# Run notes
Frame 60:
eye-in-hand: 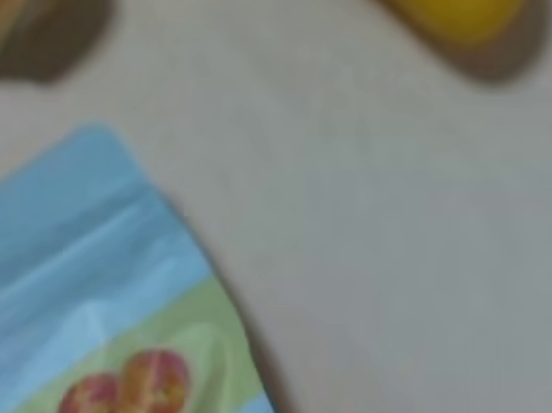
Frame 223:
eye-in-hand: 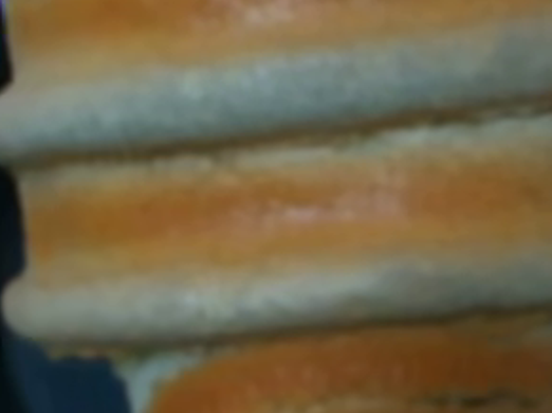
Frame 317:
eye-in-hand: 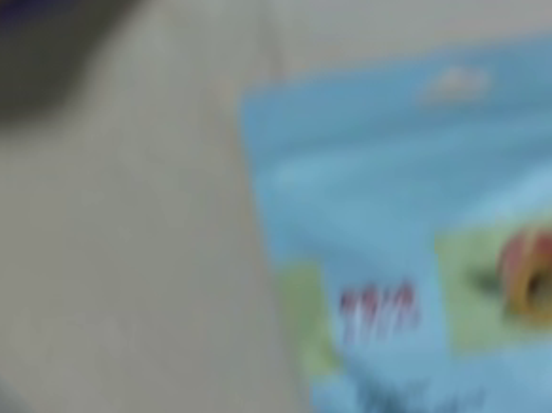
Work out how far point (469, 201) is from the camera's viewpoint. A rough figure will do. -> Maybe 35 centimeters.
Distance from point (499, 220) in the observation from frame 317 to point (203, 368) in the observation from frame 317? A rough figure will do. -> The distance is about 10 centimeters.
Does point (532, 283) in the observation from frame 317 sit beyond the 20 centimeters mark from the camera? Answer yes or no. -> Yes
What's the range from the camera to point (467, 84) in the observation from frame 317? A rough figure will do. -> It's roughly 34 centimeters from the lens.
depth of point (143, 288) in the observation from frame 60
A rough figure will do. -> The camera is 34 centimeters from point (143, 288) in the observation from frame 60.
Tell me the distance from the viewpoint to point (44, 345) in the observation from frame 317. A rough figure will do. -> 37 centimeters or so.
